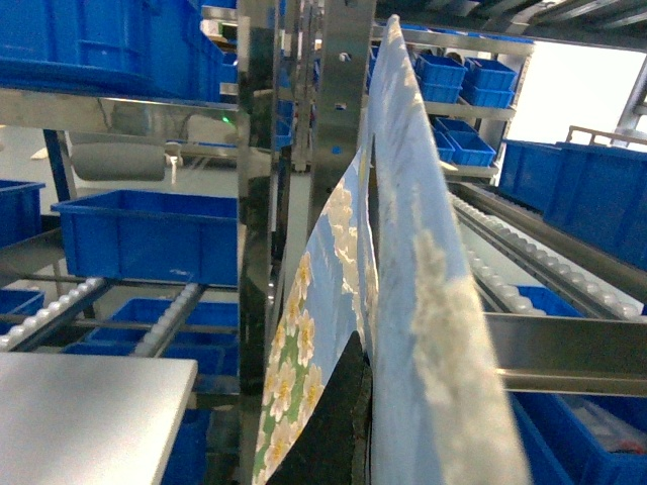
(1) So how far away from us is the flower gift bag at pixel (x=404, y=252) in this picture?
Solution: The depth is 7.8 centimeters.
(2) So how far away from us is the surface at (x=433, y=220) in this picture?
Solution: The depth is 7.1 centimeters.
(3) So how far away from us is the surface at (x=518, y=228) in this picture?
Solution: The depth is 99.9 centimeters.
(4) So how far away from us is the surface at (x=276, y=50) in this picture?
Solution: The depth is 40.1 centimeters.
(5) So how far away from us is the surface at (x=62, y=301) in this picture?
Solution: The depth is 82.2 centimeters.
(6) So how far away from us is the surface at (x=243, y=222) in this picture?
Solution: The depth is 48.2 centimeters.
